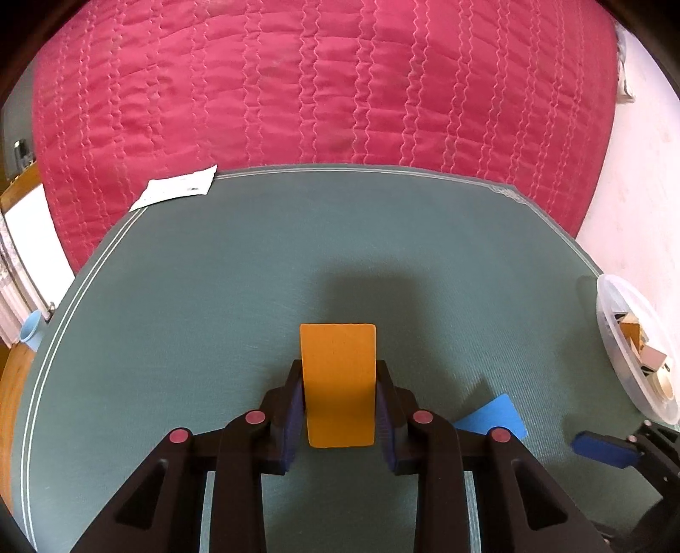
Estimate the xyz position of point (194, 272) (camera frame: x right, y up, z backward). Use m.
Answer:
(-0.132, 0.024, -0.209)

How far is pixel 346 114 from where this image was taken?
0.392 metres

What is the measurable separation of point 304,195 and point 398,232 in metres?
0.137

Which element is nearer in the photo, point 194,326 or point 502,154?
point 194,326

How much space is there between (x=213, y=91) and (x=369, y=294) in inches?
17.81

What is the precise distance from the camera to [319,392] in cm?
10.3

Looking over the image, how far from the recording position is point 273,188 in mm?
335

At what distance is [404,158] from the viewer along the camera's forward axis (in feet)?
1.517

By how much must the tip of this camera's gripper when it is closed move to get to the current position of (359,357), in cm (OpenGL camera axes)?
(0.7, 1.1, 2.9)

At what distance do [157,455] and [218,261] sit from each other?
195mm

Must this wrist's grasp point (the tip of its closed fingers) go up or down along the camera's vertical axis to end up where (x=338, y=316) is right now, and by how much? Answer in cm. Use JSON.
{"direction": "up", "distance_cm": 2.2}

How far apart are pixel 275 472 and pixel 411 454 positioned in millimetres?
42

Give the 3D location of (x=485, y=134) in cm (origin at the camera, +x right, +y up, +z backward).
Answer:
(31.6, 36.2, -43.1)

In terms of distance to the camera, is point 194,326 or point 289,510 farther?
point 194,326

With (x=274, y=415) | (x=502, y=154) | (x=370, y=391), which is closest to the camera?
(x=274, y=415)

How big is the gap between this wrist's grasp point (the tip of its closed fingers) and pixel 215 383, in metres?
0.080

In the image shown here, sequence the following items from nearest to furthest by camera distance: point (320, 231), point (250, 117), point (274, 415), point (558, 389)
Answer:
point (274, 415), point (558, 389), point (320, 231), point (250, 117)

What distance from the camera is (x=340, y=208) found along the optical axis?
297 mm

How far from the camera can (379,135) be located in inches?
16.80

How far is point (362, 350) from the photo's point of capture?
0.101 metres

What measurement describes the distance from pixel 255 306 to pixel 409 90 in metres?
0.475

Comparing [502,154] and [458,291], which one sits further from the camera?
[502,154]

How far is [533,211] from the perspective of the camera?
39.1 cm

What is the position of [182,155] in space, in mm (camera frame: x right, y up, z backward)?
(-303, 270, -375)

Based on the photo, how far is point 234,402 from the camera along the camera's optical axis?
0.441 feet

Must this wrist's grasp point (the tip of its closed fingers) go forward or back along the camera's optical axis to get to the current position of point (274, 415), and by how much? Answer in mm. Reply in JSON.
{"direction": "back", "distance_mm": 51}

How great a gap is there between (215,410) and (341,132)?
0.473 m
